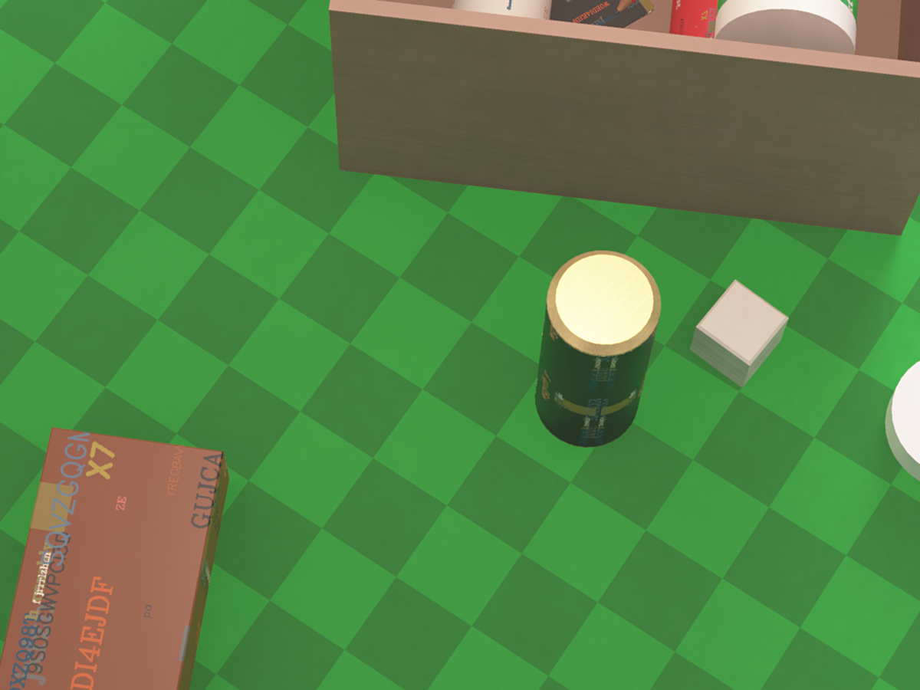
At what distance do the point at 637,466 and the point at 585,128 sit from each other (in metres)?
0.17

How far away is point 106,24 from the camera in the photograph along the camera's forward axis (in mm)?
1334

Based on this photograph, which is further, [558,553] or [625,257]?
[558,553]

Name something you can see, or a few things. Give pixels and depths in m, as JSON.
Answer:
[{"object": "can", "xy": [596, 347], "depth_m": 1.124}]

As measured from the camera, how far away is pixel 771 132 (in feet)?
3.95

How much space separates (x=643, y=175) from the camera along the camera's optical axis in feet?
4.15

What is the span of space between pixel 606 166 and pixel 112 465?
0.30 metres

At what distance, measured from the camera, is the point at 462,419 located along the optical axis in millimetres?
1251

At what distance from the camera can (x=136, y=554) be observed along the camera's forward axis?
1.18 metres

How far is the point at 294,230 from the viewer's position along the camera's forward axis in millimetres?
1289

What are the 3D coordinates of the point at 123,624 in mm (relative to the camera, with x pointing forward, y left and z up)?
(1165, 160, -133)

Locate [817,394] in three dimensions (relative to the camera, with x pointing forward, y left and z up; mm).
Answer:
(1259, -184, -25)

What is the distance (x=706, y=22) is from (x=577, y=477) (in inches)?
9.58

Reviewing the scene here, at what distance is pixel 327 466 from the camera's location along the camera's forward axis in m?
1.24

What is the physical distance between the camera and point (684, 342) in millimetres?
1269

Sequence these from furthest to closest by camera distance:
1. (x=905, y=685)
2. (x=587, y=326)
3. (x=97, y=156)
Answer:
(x=97, y=156) > (x=905, y=685) > (x=587, y=326)

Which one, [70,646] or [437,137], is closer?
[70,646]

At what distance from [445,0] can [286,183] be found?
139mm
